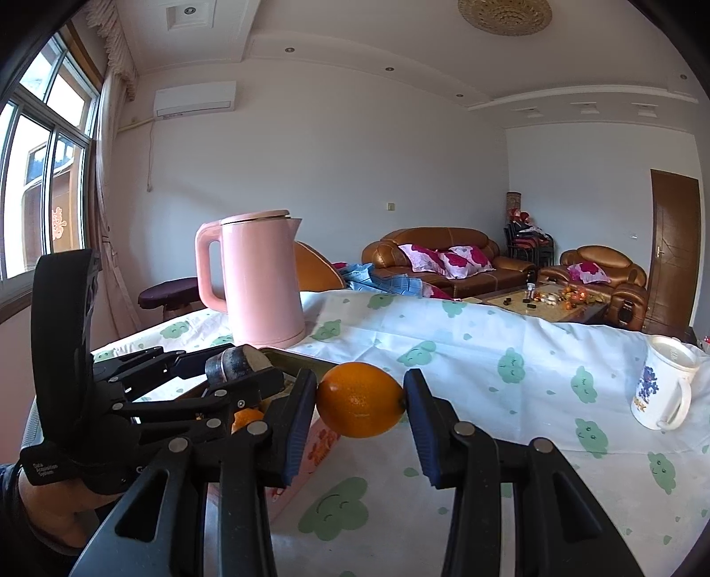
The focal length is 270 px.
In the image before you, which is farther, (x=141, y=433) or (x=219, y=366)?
(x=219, y=366)

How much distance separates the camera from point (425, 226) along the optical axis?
3217 millimetres

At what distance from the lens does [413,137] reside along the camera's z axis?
2856mm

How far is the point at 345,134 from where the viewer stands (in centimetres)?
247.6

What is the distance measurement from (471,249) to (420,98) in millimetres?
2120

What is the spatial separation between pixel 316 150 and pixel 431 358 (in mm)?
2641

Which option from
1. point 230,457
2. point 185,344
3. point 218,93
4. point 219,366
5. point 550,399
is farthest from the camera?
point 218,93

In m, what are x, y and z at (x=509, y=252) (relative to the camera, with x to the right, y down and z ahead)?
(2.303, -0.807, 3.643)

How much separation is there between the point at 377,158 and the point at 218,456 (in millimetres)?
3152

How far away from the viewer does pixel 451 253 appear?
2.809 m

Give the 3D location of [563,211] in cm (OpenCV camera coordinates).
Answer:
(311.6, -144.0, 309.1)

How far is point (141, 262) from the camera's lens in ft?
6.111

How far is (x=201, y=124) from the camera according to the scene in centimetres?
179.9

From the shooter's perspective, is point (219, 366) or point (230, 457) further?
point (219, 366)

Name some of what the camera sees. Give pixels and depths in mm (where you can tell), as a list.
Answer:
- orange (360, 400): 109 mm
- white mug (664, 391)

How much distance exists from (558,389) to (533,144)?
4.773 m

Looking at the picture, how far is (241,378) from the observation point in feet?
0.470

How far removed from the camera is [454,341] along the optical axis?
0.409 m
